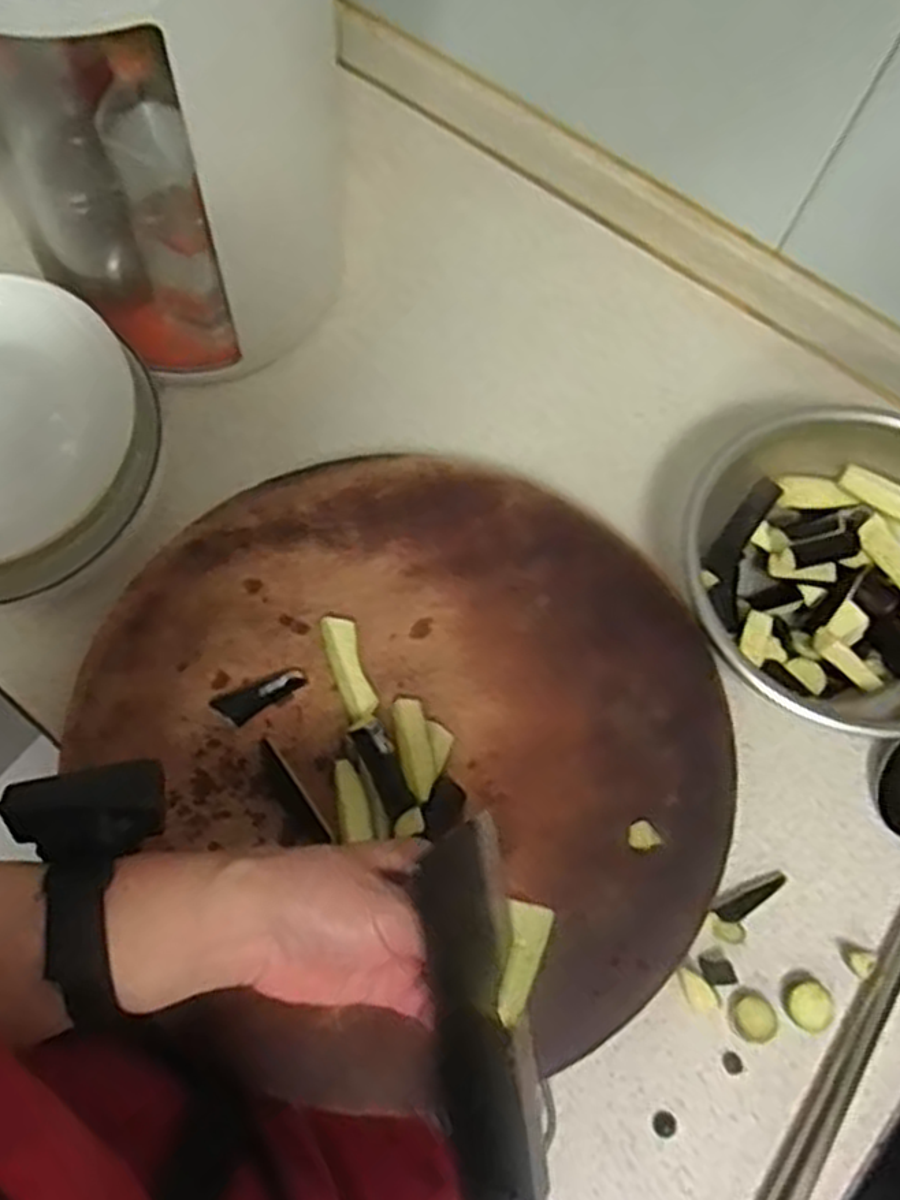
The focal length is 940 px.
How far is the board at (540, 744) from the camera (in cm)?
58.0
